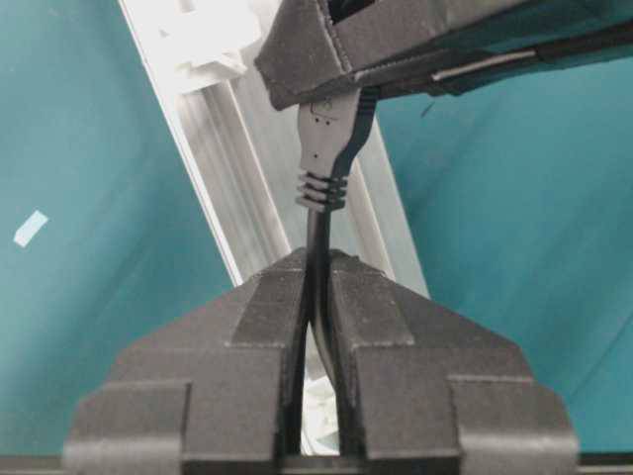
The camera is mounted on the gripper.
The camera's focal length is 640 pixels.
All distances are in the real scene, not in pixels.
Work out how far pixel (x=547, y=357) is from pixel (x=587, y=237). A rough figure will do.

5 cm.

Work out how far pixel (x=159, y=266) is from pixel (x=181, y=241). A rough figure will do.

1 cm.

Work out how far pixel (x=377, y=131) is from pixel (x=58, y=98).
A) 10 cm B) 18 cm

A) 10 cm

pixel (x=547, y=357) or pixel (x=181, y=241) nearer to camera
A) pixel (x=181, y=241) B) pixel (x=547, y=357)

A) pixel (x=181, y=241)

